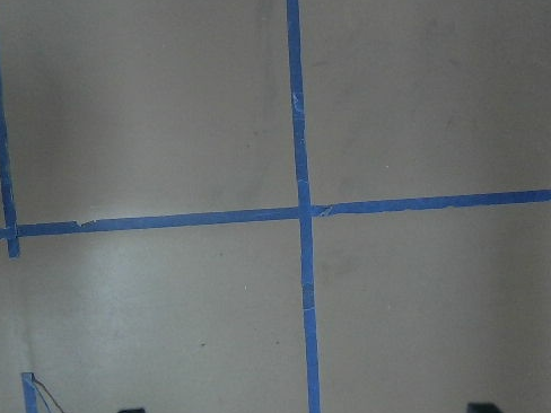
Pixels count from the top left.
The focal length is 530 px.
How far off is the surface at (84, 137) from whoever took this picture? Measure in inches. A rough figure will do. About 17 inches from the camera.
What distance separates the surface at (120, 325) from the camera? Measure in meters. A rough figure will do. The depth is 0.45 meters.
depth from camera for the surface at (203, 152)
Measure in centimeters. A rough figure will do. The surface at (203, 152) sits about 44 centimeters away.
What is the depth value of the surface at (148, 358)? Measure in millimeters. Its depth is about 449 millimeters.
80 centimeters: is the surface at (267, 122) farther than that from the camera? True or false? false
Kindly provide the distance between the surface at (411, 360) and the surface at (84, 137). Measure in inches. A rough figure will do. Approximately 13 inches.
